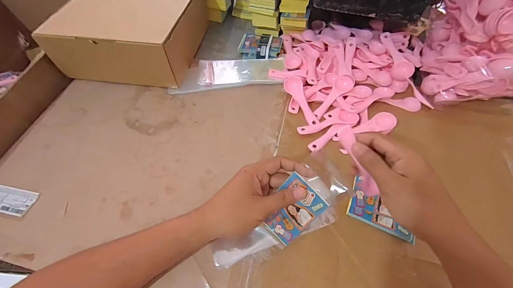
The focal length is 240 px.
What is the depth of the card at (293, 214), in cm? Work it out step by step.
Edge pixels: (269, 229), (313, 187)
True size across the line of sight ≈ 8.1 cm
Apparent size = √((313 − 269)² + (229 − 187)²) = 61 px
Distance from the camera = focal length × true size ÷ apparent size = 240 × 8.1 ÷ 61 = 31.9 cm
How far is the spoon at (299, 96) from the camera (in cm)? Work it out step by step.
Edge pixels: (289, 77), (310, 125)
True size across the line of sight ≈ 10.0 cm
Apparent size = √((310 − 289)² + (125 − 77)²) = 52 px
Distance from the camera = focal length × true size ÷ apparent size = 240 × 10.0 ÷ 52 = 46.2 cm
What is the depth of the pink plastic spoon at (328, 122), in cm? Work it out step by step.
Edge pixels: (296, 128), (359, 116)
True size across the line of sight ≈ 11.5 cm
Apparent size = √((359 − 296)² + (128 − 116)²) = 64 px
Distance from the camera = focal length × true size ÷ apparent size = 240 × 11.5 ÷ 64 = 43.1 cm
